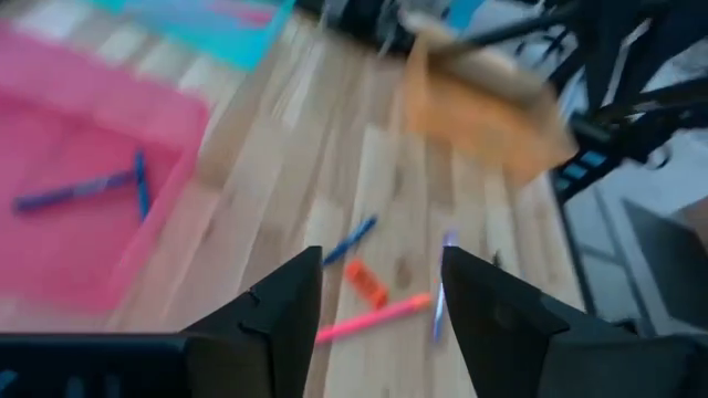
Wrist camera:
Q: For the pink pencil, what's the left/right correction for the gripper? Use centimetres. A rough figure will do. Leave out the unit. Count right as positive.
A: 5
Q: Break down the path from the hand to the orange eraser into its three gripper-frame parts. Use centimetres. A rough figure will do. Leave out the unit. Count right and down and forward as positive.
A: [-1, 13, 21]
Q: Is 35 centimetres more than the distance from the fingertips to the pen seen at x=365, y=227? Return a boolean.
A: true
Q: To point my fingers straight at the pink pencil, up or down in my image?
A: down
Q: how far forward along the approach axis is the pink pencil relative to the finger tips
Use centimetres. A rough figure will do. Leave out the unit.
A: 20
